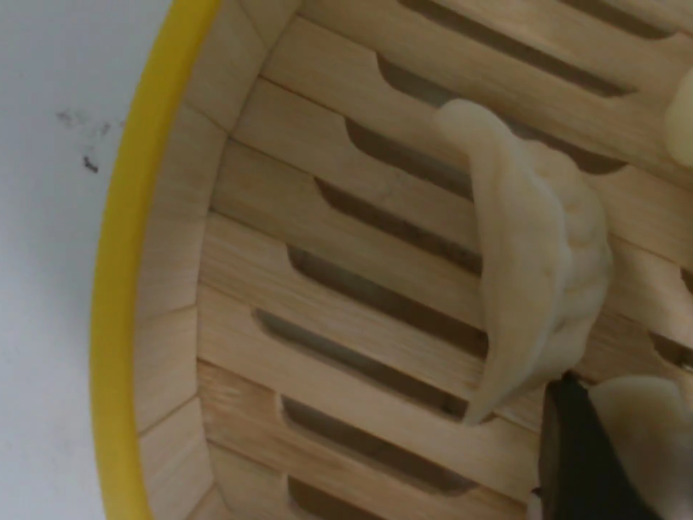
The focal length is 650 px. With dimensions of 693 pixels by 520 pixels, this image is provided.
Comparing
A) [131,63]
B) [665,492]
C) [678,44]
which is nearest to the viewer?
[665,492]

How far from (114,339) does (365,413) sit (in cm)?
5.3

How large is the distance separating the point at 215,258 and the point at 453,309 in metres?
0.048

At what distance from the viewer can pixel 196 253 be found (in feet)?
0.420

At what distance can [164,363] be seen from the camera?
0.112 m

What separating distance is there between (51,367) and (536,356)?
0.116 metres

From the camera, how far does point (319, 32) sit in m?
0.129

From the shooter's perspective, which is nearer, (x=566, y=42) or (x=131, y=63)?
(x=566, y=42)

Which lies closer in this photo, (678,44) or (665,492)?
(665,492)

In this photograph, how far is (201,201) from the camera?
126 mm

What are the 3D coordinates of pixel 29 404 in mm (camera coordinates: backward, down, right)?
(-164, 35, -76)

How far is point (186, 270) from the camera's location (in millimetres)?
123

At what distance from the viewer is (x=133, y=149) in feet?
0.312

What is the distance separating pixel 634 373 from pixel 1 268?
14.6cm

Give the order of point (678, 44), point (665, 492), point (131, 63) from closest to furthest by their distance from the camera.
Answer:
point (665, 492) → point (678, 44) → point (131, 63)

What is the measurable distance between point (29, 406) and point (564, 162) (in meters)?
0.135

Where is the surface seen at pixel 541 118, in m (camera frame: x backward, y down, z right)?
(-0.126, -0.028, 0.038)

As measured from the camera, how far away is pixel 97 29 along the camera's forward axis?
0.162 m

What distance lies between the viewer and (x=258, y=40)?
12.3cm

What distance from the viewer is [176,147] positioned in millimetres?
103

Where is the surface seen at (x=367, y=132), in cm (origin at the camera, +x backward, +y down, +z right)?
(-13.0, -2.5, 0.4)

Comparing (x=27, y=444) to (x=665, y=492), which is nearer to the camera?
(x=665, y=492)
